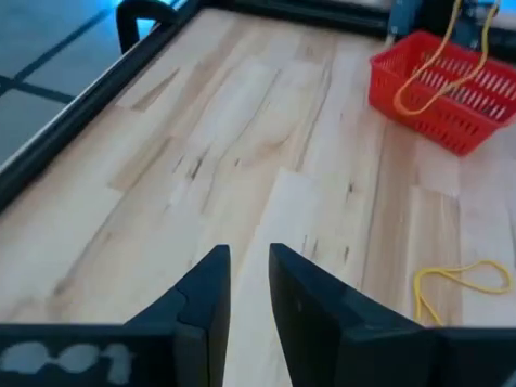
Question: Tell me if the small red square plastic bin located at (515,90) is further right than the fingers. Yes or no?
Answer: Yes

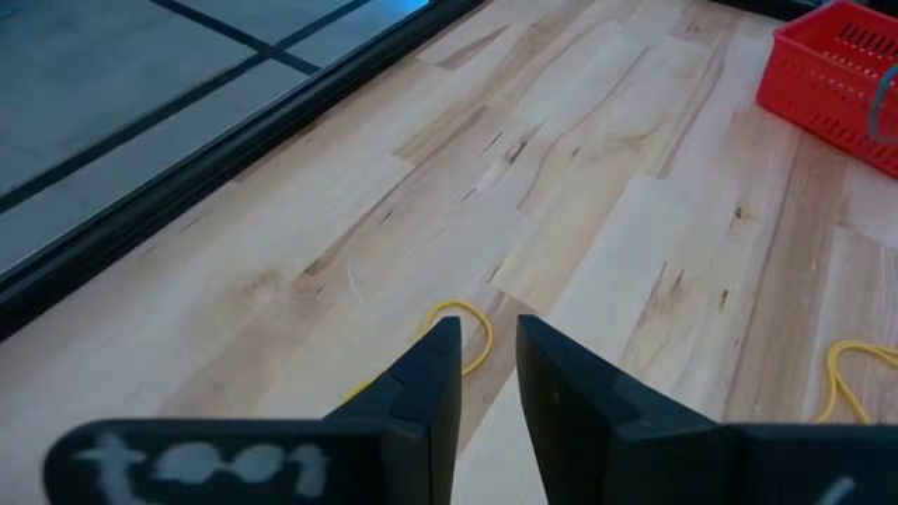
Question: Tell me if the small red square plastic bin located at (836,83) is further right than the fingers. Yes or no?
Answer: Yes

